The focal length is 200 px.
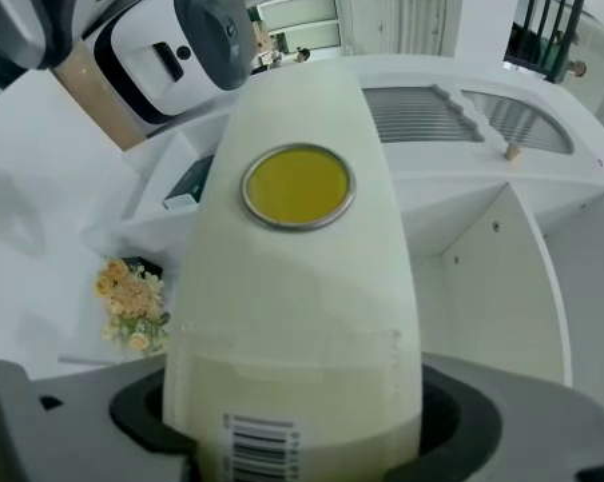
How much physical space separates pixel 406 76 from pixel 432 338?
516 millimetres

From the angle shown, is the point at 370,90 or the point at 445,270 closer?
the point at 370,90

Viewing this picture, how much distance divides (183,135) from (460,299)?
701 millimetres

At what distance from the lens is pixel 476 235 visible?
0.276m

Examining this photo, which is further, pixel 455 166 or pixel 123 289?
pixel 123 289

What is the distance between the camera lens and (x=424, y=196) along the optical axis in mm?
235

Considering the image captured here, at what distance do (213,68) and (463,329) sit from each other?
106.4 cm

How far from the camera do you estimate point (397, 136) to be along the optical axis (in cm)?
24.0

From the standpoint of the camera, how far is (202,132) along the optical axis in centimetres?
42.2

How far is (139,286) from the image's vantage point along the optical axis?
0.308 m

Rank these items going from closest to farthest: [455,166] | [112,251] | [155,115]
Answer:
1. [455,166]
2. [112,251]
3. [155,115]

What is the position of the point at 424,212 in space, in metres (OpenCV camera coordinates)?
(0.175, -0.041, 0.265)

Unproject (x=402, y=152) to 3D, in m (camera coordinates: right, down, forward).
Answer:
(0.122, -0.107, 0.221)

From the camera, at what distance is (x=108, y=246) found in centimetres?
37.4

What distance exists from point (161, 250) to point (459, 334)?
63.5 cm

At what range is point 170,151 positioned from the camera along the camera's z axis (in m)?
0.385

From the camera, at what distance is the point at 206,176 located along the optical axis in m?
0.386

